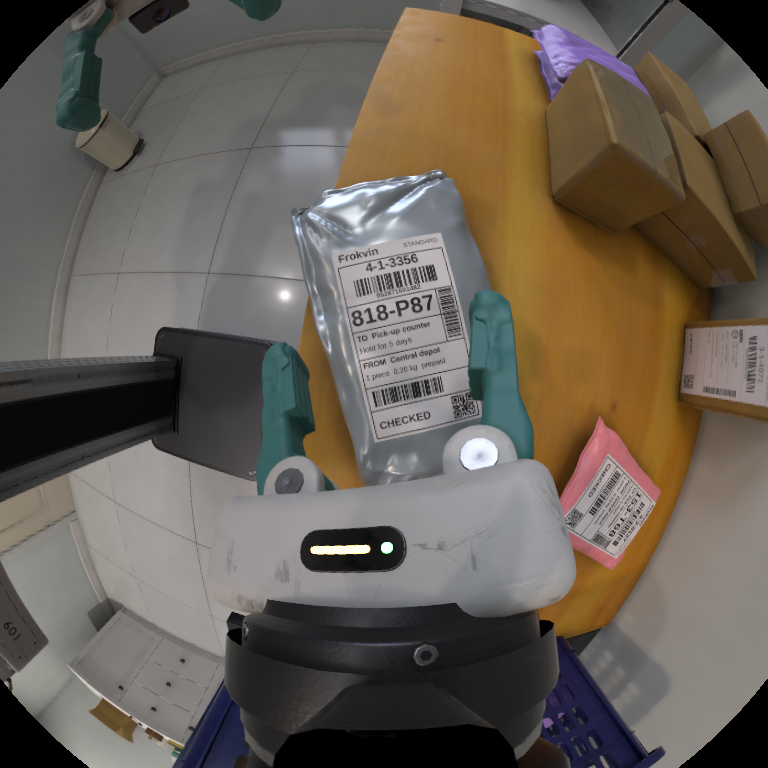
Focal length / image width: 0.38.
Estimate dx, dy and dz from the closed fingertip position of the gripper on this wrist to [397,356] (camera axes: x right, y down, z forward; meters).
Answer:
(0.009, 0.003, 0.067)

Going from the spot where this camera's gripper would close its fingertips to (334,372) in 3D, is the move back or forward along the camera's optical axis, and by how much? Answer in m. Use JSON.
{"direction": "forward", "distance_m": 0.076}

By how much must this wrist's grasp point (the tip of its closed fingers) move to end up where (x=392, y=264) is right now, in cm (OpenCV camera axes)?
(0.6, -5.8, 6.0)

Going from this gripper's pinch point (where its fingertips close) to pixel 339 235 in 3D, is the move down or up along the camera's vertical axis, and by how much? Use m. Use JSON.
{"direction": "up", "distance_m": 0.081}

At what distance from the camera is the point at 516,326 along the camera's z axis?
0.219 m

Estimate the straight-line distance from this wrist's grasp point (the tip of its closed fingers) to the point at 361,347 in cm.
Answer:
6.8

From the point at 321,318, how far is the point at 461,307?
94mm

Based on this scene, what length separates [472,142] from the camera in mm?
202

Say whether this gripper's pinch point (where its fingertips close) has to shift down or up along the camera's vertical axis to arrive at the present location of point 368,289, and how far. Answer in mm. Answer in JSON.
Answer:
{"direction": "up", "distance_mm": 41}

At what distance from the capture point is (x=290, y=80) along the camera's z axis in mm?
831

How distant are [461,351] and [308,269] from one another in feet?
0.386

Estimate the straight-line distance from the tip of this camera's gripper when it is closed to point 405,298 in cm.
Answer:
7.3

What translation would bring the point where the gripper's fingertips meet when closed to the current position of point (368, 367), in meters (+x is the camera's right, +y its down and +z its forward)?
(-0.009, 0.010, 0.068)

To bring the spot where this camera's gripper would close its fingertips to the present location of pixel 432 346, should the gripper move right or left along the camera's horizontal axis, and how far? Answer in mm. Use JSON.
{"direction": "right", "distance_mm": 32}

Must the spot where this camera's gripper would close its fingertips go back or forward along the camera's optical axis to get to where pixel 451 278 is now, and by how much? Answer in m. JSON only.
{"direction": "forward", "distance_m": 0.061}

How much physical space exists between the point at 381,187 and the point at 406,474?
0.675ft

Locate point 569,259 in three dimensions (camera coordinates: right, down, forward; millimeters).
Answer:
(170, -114, 213)

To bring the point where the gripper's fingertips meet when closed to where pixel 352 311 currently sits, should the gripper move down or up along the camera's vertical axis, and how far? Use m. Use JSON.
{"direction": "up", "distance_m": 0.026}

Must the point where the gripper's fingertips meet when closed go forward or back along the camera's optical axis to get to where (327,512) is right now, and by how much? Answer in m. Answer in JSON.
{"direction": "back", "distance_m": 0.072}

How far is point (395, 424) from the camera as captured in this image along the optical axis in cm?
19.2
